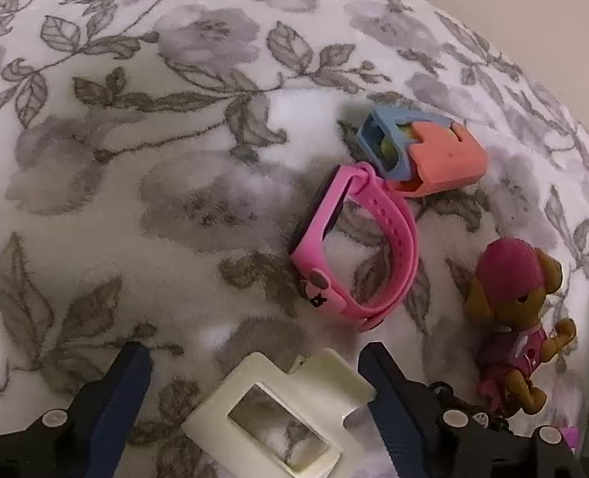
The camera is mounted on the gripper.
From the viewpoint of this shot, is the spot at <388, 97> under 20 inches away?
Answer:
yes
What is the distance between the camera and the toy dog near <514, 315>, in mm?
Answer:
approximately 131 millimetres
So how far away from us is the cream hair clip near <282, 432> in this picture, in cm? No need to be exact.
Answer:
approximately 12 centimetres
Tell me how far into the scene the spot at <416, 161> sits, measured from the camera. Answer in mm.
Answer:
approximately 134 millimetres
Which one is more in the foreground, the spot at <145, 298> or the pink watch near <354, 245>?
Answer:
the spot at <145, 298>
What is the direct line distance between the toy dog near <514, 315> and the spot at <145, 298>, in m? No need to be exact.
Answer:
approximately 0.15 metres
